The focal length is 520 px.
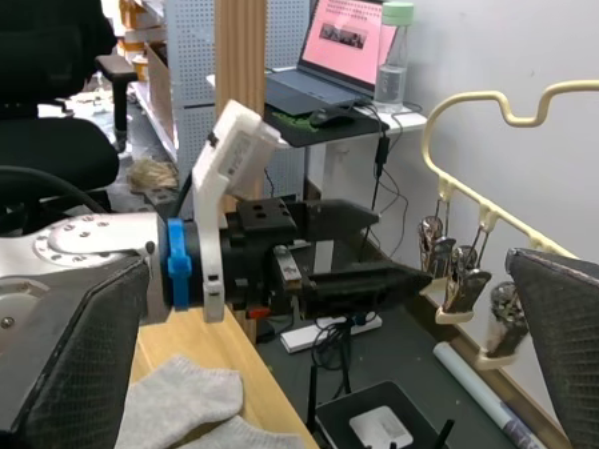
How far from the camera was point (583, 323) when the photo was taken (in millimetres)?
83

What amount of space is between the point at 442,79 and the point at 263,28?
0.930 meters

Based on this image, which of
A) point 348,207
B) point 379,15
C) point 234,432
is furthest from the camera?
point 379,15

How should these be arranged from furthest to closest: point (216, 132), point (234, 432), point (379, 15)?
1. point (379, 15)
2. point (234, 432)
3. point (216, 132)

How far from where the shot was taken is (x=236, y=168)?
0.269 metres

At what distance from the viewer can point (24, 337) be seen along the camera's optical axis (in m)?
0.071

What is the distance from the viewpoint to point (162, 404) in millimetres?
453

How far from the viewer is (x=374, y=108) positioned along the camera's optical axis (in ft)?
4.255

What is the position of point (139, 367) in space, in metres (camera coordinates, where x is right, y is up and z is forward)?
(-0.152, -0.136, 0.497)

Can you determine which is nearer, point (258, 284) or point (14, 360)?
point (14, 360)

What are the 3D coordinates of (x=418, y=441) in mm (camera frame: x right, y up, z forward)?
(253, -463, 1127)

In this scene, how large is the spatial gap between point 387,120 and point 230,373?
34.95 inches

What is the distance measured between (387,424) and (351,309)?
95.8 cm

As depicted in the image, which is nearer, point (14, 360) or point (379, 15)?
point (14, 360)

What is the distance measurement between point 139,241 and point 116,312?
0.181 meters

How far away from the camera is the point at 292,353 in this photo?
140.9cm

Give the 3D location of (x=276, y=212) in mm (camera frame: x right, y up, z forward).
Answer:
(-13, 7, 300)

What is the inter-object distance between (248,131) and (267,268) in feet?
0.248

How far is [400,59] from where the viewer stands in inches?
51.95

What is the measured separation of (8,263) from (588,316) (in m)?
0.236

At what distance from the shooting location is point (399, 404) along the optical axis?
1203 millimetres

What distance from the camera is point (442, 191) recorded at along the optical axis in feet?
1.082

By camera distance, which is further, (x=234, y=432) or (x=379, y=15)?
(x=379, y=15)
